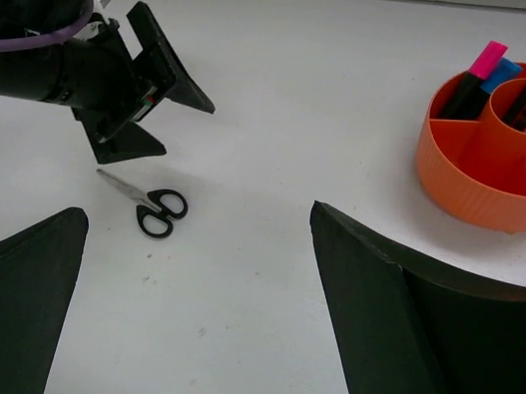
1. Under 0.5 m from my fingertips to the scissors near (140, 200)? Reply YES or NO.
YES
